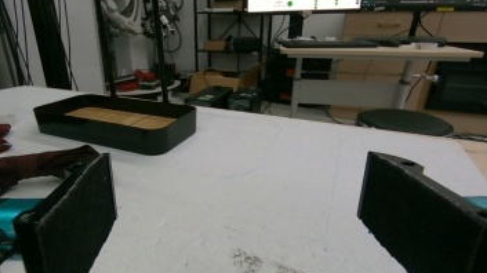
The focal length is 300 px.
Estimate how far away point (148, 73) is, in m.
2.99
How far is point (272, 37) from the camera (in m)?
3.04
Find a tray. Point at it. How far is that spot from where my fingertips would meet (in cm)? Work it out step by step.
Where the fingertips would meet: at (229, 174), depth: about 11.2 cm
Tray: at (149, 130), depth: about 30.8 cm
Forward = object depth - fingertip depth = 30.8 - 11.2 = 19.6 cm
Right of the fingertips: about -6.6 cm
Down from the fingertips: about -3.4 cm
Total distance = sqrt(forward^2 + right^2 + down^2) = sqrt(19.6^2 + (-6.6)^2 + (-3.4)^2) = 21.0 cm
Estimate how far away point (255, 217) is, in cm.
22.4
